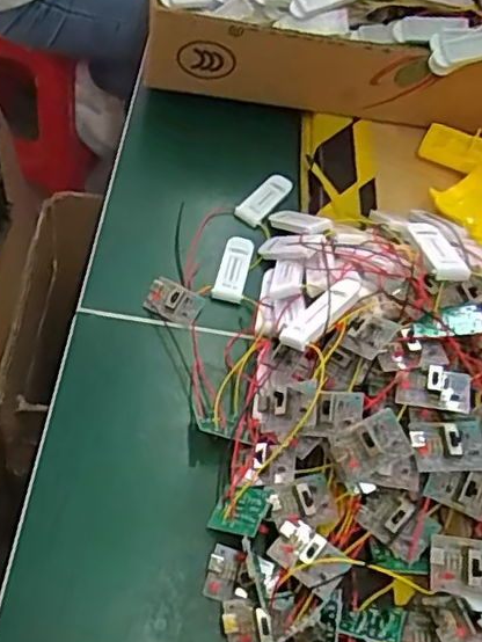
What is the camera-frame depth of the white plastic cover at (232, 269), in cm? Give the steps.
Edges: (241, 237), (225, 302)
Physical size across the line of sight ≈ 4.8 cm
Apparent size = √((241 − 225)² + (302 − 237)²) = 67 px
Focal length ≈ 670 px
Depth = focal length × physical size / apparent size = 670 × 4.8 / 67 = 48.0 cm
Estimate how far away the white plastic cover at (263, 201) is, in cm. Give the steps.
Edges: (284, 176), (243, 222)
Physical size across the line of sight ≈ 4.8 cm
Apparent size = √((284 − 243)² + (222 − 176)²) = 62 px
Depth = focal length × physical size / apparent size = 670 × 4.8 / 62 = 51.9 cm
